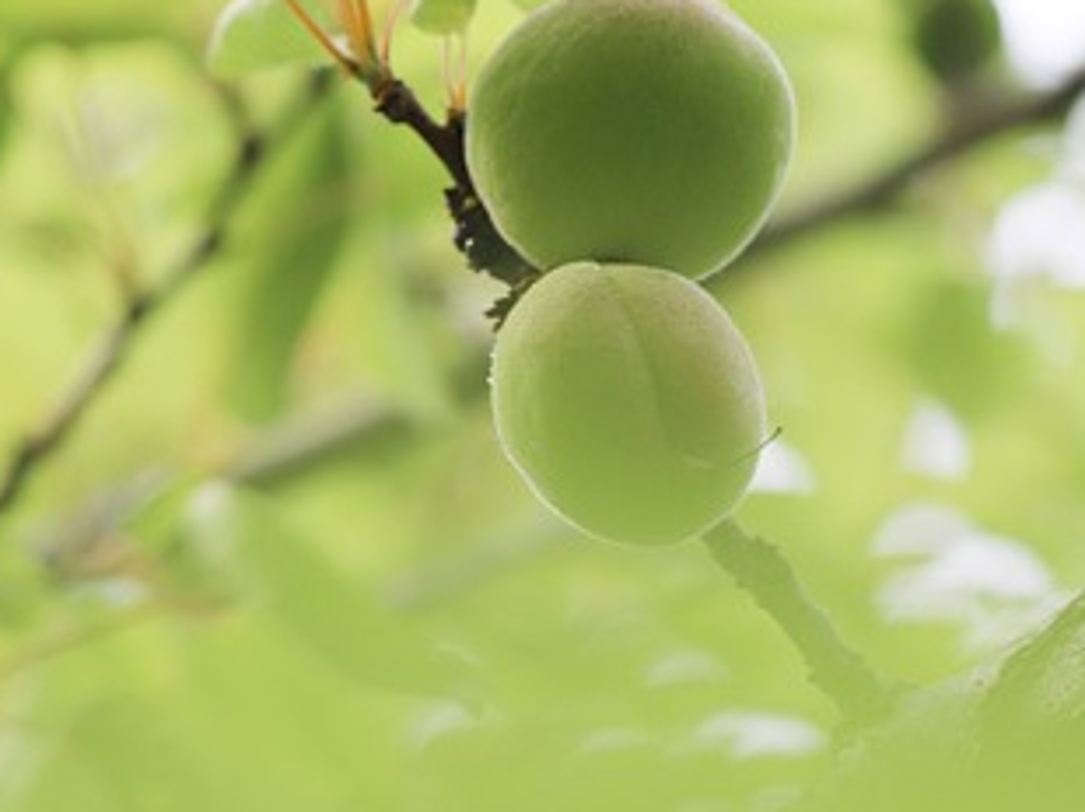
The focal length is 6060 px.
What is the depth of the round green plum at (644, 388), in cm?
57.1
